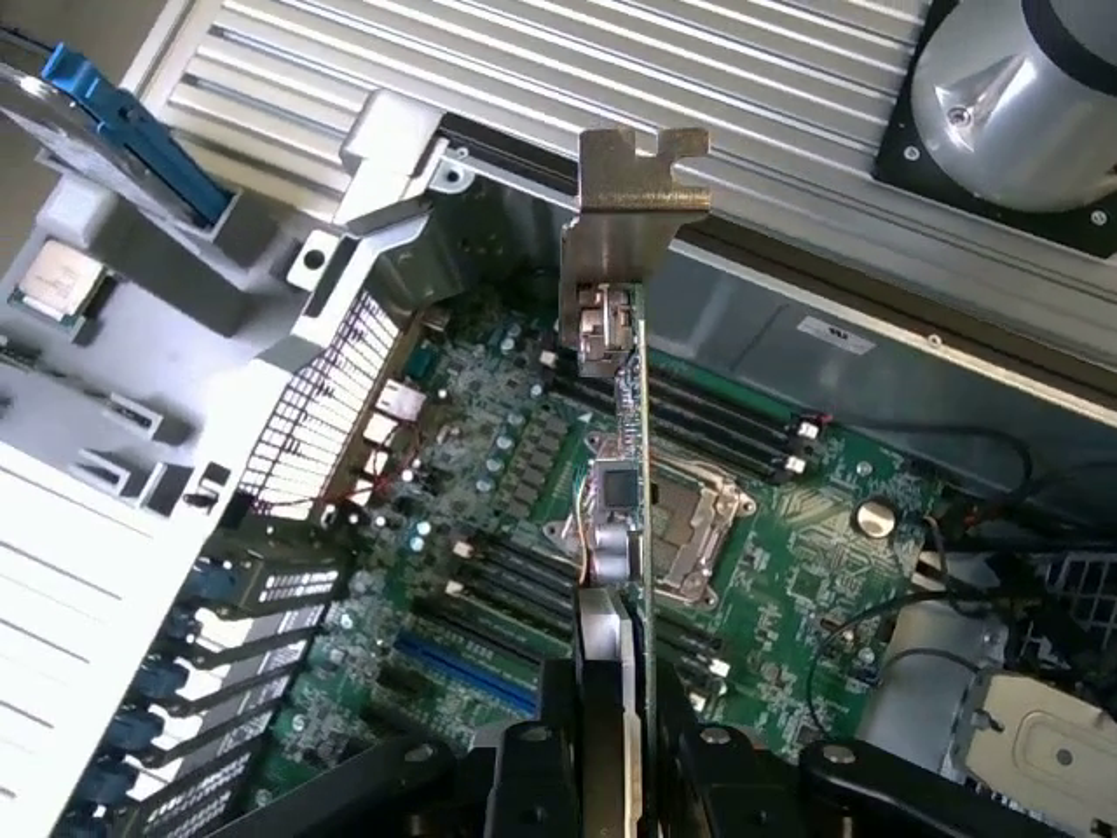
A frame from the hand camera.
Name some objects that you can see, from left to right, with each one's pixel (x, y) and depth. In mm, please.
1. blue plastic clip: [123, 121], 317 mm
2. blue expansion slot: [445, 662], 366 mm
3. black memory slot: [447, 615], 371 mm
4. black memory slot: [512, 604], 378 mm
5. black memory slot: [527, 566], 381 mm
6. black memory slot: [534, 594], 378 mm
7. black cable: [899, 603], 326 mm
8. black cable: [950, 583], 348 mm
9. silver cylindrical device: [1014, 102], 378 mm
10. black cable: [1018, 446], 296 mm

